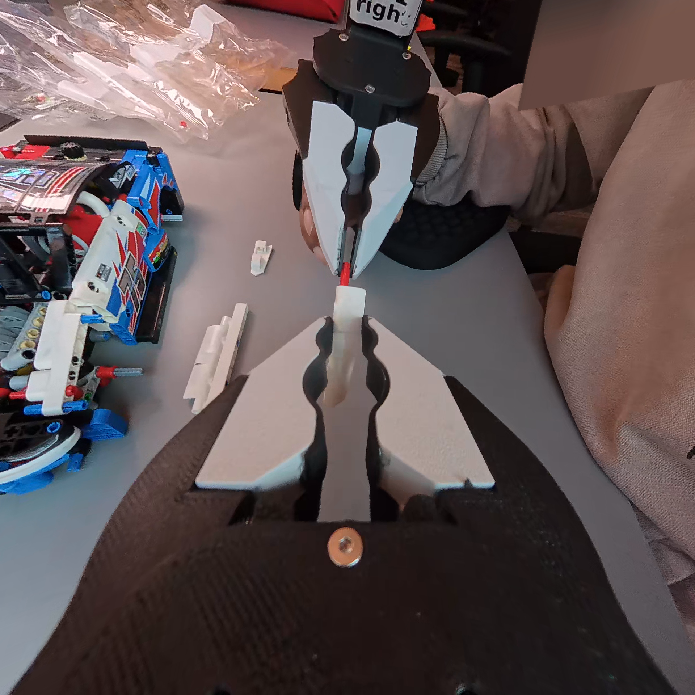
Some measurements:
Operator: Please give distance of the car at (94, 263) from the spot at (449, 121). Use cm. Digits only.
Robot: 29.5
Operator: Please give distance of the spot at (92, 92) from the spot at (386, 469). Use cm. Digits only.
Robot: 51.7
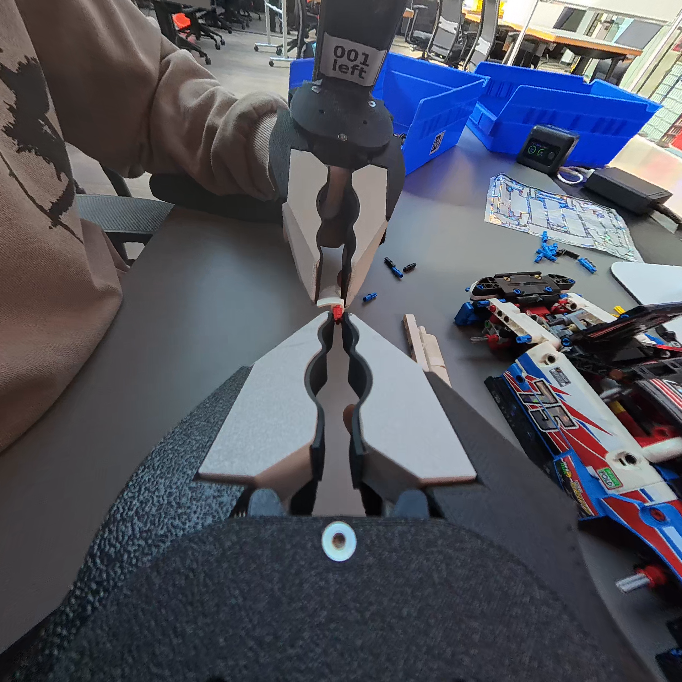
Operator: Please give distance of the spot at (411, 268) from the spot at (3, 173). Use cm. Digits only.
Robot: 29.7
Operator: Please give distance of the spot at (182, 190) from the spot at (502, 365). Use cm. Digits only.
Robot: 38.6
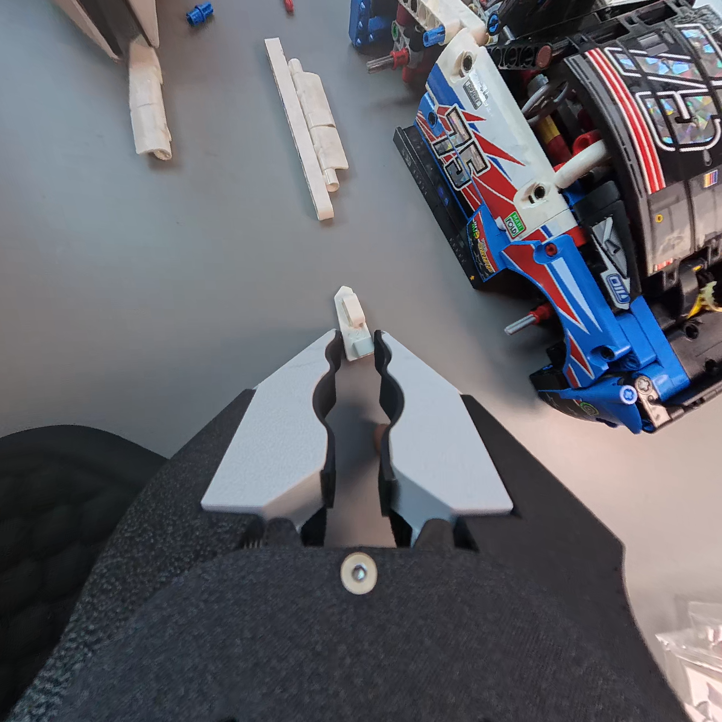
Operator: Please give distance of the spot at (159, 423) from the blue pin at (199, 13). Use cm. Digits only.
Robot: 21.3
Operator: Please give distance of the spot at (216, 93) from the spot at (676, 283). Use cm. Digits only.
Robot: 23.4
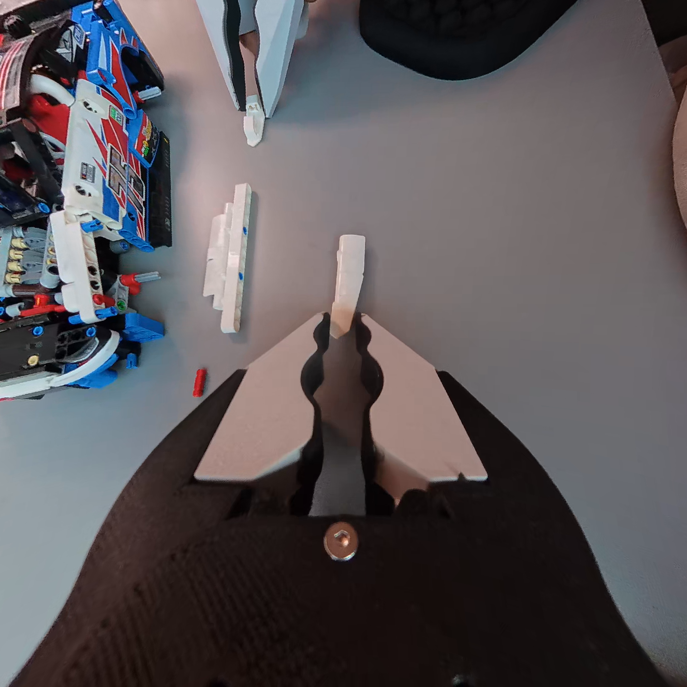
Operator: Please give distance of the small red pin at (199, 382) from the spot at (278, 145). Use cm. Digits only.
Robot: 17.0
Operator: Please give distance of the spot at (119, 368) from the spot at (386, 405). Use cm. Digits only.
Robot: 17.7
